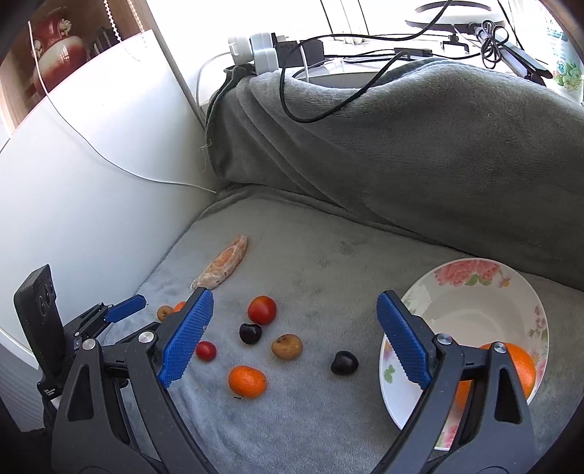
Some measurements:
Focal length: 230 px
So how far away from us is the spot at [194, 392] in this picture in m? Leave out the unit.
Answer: 0.19
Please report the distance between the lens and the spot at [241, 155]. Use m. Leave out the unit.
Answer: 0.35
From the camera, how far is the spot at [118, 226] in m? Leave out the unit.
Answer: 0.31
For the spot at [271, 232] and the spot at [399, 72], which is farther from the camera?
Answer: spot at [271, 232]
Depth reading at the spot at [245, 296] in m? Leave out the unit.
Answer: 0.27
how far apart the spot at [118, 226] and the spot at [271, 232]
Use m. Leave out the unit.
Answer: 0.28
